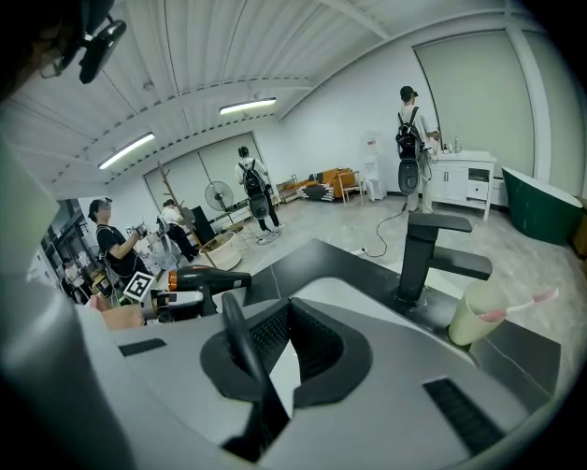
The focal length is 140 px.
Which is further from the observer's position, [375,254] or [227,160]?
[227,160]

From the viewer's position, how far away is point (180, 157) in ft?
9.78

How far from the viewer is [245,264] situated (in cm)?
207.9

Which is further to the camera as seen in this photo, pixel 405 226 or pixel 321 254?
pixel 405 226

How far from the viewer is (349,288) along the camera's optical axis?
334 mm

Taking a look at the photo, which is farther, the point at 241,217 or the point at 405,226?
the point at 241,217

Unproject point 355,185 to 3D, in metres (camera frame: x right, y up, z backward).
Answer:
(1.229, 0.976, -2.577)

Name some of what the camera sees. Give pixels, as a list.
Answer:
- dryer [199,277]

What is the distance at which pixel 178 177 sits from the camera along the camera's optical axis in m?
3.12

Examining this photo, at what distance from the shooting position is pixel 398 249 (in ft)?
4.21

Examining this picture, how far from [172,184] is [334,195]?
4.29 metres

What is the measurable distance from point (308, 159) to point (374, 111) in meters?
2.23

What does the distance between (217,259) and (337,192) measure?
8.592ft

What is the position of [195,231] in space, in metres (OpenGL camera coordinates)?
(-2.340, 0.083, -2.996)

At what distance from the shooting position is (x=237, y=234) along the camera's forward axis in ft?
11.06

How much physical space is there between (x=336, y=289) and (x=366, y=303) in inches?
3.34

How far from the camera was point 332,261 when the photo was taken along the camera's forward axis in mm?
444

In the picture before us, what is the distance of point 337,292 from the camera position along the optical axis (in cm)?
33.7
